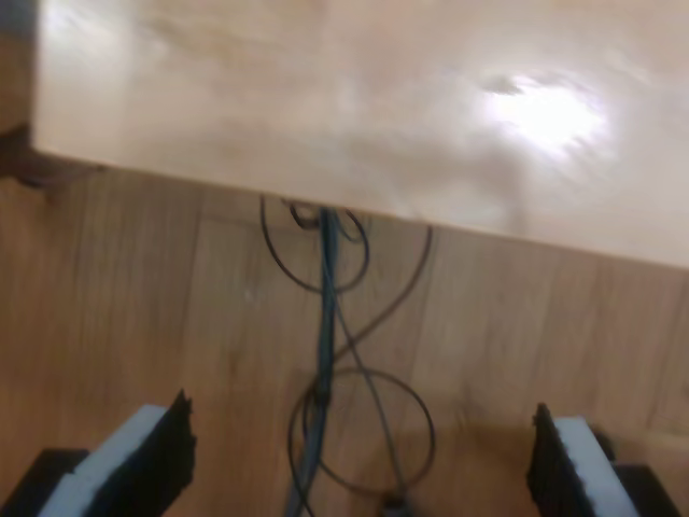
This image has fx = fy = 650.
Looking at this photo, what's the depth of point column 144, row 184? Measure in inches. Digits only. 31.3
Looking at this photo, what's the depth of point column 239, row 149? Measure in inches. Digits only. 11.3
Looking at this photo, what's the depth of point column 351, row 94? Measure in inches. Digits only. 10.9
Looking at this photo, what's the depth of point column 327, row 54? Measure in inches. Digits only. 10.8
